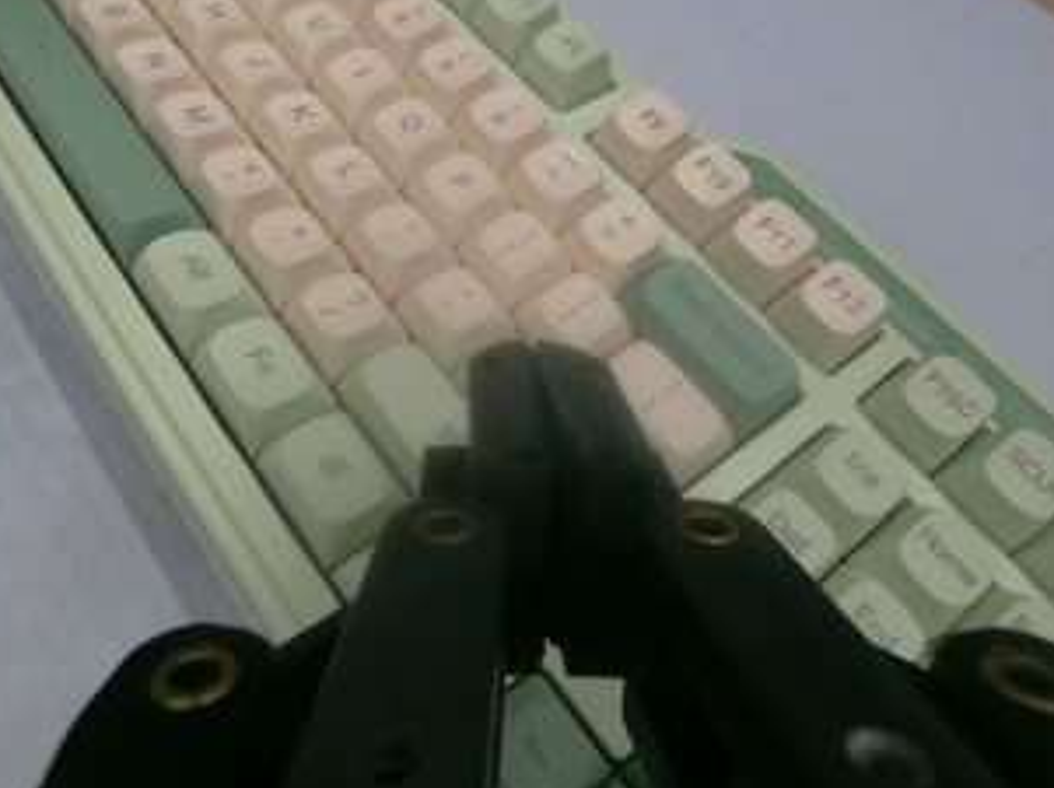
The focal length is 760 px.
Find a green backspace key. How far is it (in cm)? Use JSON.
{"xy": [712, 341], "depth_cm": 14.5}
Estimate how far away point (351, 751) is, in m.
0.05
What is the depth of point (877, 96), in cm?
26.2
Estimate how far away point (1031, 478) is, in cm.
13.6
